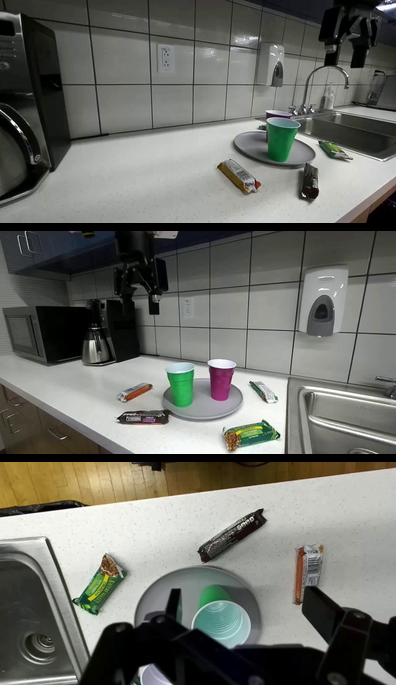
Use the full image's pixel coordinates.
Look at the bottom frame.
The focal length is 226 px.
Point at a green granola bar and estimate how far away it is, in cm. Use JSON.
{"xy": [100, 586], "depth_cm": 43.2}
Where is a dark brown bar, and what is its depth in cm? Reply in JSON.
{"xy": [232, 536], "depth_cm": 40.0}
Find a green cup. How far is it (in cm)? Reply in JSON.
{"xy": [213, 596], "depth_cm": 39.0}
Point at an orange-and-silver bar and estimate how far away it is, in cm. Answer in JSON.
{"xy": [300, 577], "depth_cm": 43.5}
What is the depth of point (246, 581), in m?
0.46
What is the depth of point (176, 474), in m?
1.21
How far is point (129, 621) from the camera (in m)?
0.48
